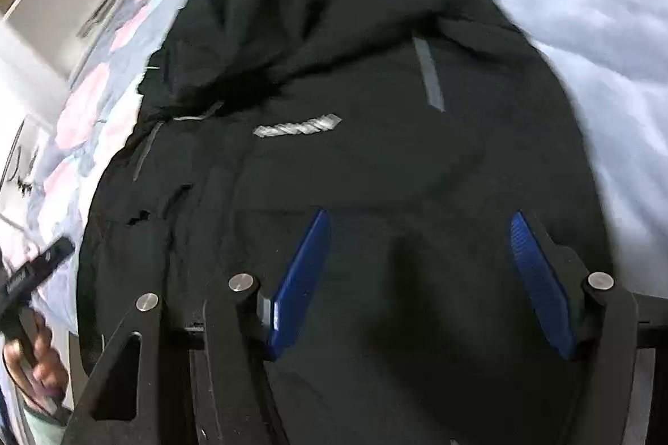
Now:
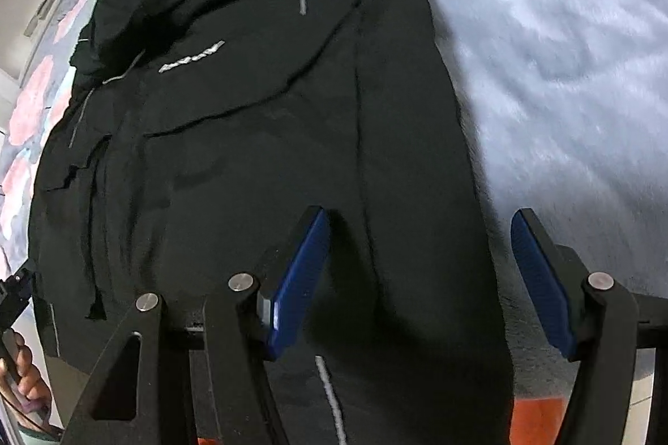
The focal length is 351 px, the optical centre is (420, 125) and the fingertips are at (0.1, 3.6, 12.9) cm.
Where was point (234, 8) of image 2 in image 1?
[343, 78]
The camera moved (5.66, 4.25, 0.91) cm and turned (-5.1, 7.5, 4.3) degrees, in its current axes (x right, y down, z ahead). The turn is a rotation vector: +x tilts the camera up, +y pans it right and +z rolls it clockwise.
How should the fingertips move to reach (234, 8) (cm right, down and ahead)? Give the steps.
In image 1: (343, 78)
Lens distortion: too large to triangulate
Estimated depth ≈ 23.4 cm
Right of the camera ≈ -14.5 cm
Down from the camera ≈ -9.0 cm
Offset = (right, down, depth) - fingertips = (-14.5, -9.0, 23.4) - (0.1, 3.6, 12.9) = (-14.6, -12.6, 10.5) cm
Is that point where the fingertips would close? no
